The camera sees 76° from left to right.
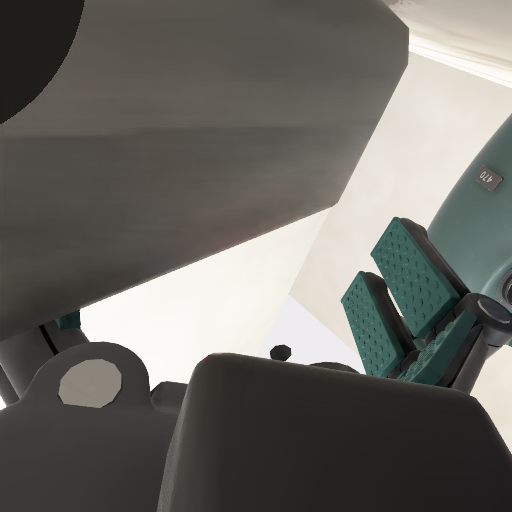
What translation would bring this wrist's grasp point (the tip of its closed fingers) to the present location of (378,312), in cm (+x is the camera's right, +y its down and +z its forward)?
(5.4, 3.2, -0.7)

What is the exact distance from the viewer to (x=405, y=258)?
0.118m

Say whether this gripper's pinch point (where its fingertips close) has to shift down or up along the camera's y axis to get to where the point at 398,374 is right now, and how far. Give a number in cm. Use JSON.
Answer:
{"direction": "down", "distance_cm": 5.2}

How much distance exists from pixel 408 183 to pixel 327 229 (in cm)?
63.5

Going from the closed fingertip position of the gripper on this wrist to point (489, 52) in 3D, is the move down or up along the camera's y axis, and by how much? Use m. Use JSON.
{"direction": "up", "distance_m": 0.023}

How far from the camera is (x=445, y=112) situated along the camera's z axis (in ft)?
5.506

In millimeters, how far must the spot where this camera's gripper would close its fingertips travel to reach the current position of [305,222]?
817

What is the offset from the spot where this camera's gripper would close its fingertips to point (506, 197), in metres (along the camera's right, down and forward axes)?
(0.445, -0.093, 0.433)

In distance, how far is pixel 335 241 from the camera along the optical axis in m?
2.340

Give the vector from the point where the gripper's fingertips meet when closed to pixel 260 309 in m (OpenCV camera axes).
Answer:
(0.021, 0.194, 0.983)

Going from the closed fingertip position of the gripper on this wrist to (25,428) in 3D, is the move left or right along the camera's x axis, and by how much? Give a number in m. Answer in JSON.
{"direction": "left", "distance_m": 0.022}

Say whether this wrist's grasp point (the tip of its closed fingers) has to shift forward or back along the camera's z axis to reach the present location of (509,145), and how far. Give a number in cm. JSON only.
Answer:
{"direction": "forward", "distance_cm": 44.5}

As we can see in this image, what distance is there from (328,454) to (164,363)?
2.912 ft

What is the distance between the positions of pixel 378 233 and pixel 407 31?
2.210 meters

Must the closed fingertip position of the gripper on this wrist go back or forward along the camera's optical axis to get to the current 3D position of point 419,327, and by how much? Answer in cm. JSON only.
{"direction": "back", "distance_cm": 3.0}

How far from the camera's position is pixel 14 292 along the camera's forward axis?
0.81 inches

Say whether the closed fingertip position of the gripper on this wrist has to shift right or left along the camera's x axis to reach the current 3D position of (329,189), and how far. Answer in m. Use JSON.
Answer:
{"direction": "right", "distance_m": 0.017}

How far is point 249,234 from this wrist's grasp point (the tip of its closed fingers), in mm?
97

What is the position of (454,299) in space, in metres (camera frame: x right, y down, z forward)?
(0.059, 0.013, 0.096)

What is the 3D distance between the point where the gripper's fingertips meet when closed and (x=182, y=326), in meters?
0.695
